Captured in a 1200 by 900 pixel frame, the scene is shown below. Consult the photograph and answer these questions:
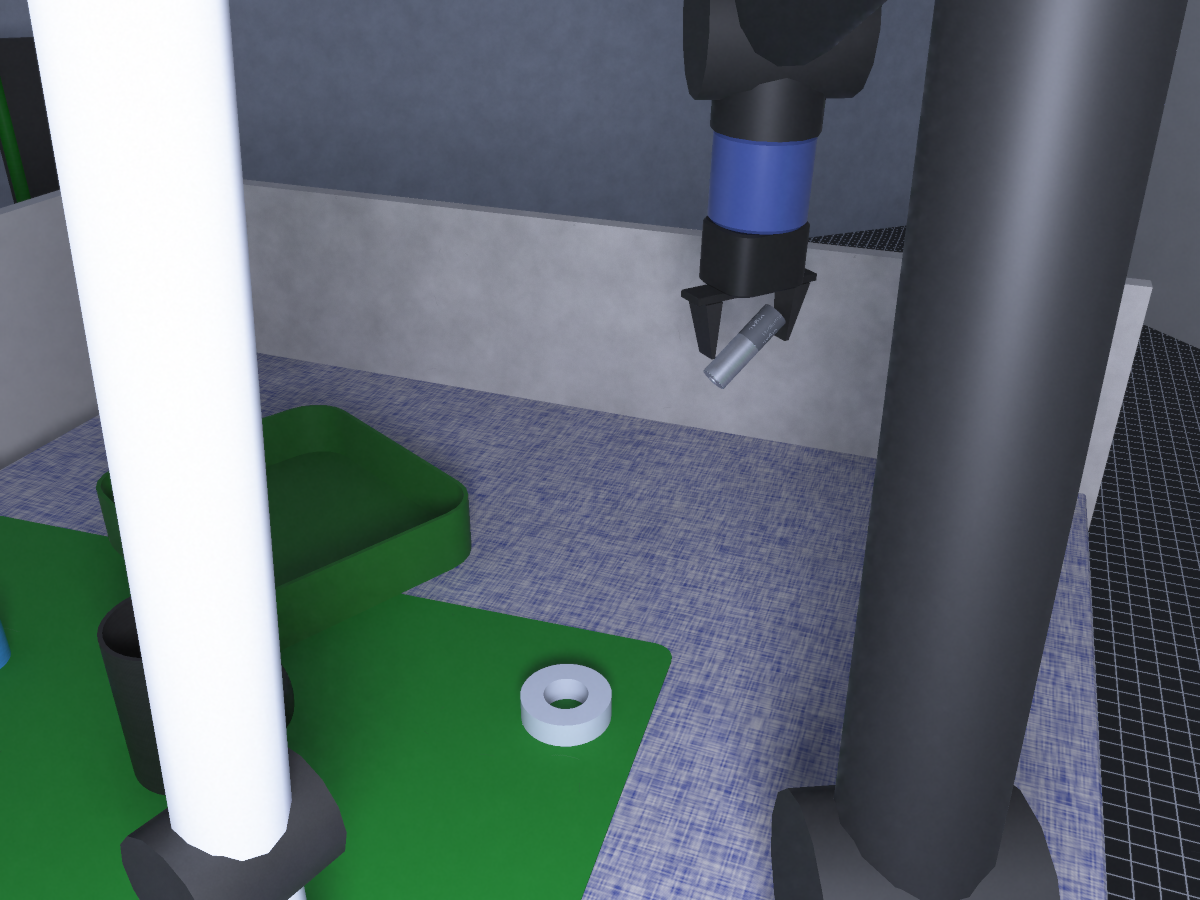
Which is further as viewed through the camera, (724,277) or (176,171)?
(724,277)

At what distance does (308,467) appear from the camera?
107.7cm

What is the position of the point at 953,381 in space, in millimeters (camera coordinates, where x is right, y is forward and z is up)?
(123, 368, 24)

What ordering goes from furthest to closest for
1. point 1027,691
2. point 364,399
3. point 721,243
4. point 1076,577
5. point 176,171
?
1. point 364,399
2. point 1076,577
3. point 721,243
4. point 1027,691
5. point 176,171

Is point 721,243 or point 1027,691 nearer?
point 1027,691

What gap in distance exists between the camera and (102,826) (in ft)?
2.210

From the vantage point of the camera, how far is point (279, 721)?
0.419m

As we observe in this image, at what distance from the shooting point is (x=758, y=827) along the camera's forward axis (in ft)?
2.223

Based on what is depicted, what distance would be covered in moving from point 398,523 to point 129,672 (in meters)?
0.358

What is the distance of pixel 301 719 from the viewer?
76.0 cm

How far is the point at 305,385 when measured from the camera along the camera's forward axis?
126.2 centimetres

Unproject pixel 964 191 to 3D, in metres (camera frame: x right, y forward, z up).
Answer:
(0.118, 0.344, 0.084)

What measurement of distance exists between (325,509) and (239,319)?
708 millimetres

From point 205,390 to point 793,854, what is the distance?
0.355 m

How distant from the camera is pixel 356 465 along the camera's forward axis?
1.081 metres

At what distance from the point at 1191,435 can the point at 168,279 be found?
2.641 meters

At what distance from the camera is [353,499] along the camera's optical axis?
1022 mm

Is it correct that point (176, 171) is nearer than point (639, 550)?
Yes

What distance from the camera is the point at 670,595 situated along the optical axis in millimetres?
896

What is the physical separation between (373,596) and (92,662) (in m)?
0.215

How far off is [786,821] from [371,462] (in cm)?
64.8

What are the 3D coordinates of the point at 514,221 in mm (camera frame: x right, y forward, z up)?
(-91, 1136, 244)

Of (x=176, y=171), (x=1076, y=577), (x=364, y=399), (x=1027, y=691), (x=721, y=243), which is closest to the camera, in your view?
(x=176, y=171)
